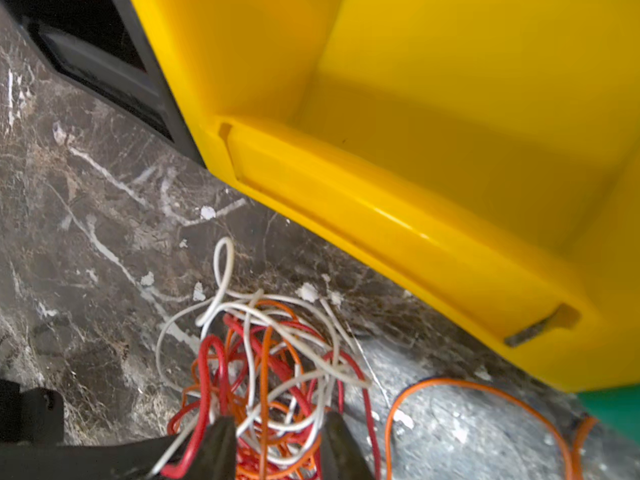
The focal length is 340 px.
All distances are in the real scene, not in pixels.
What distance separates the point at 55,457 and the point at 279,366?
77 millimetres

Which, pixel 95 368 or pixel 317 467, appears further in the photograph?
pixel 95 368

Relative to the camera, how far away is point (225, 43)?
0.290 ft

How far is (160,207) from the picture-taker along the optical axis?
6.93 inches

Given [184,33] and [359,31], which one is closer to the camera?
[184,33]

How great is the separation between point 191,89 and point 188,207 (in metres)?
0.091

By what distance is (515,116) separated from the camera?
4.36 inches

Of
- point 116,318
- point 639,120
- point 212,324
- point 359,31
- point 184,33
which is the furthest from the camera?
point 116,318

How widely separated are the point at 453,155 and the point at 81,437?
291mm

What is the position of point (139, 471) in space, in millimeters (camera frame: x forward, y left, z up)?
(100, 57, -67)

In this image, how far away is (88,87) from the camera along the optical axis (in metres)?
0.144

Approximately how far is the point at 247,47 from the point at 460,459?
0.480 feet

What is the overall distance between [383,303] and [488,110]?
0.069 meters

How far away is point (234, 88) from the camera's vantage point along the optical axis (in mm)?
98

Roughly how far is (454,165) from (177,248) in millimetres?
135

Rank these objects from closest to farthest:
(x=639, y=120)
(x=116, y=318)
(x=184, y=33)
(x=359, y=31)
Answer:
(x=184, y=33)
(x=639, y=120)
(x=359, y=31)
(x=116, y=318)

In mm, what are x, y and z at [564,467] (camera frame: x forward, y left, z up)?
(116, -75, -66)

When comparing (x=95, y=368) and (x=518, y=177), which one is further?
(x=95, y=368)

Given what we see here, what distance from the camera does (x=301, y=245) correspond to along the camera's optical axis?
0.477 ft

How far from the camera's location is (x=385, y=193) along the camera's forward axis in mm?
85

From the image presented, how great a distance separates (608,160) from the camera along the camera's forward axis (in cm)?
10.4

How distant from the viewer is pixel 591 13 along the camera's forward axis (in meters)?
0.102

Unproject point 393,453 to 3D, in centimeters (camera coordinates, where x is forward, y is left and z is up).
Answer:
(13.7, -2.8, -7.8)
